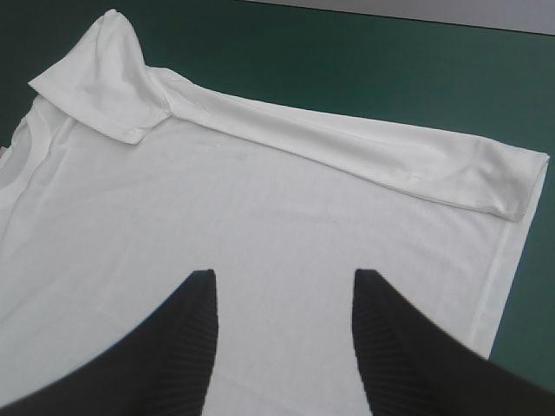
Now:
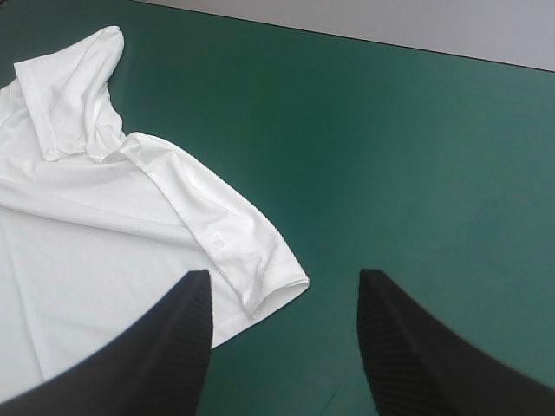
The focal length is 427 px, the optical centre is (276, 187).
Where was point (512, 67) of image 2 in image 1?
[495, 30]
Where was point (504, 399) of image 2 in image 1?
on the gripper
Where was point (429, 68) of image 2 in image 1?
[409, 36]
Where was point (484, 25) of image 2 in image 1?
out of view
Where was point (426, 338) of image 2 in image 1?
on the gripper
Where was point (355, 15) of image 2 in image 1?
out of view
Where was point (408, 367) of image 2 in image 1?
on the gripper
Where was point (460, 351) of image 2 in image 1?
on the gripper
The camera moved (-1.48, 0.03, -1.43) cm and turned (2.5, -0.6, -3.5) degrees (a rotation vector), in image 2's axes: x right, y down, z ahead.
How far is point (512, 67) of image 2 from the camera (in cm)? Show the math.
In image 1: (495, 30)
Lens distortion: small
With the camera's turn undone = (495, 30) rotated by (-2.5, 0.6, 3.5) degrees = (506, 64)
Shift in x = 506 − 512 = -6 px, too small to triangulate
Depth by eye ≈ 49.6 cm
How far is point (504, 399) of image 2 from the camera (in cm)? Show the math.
In image 1: it moves with the camera, so can't triangulate
Depth by eye ≈ 6.2 cm
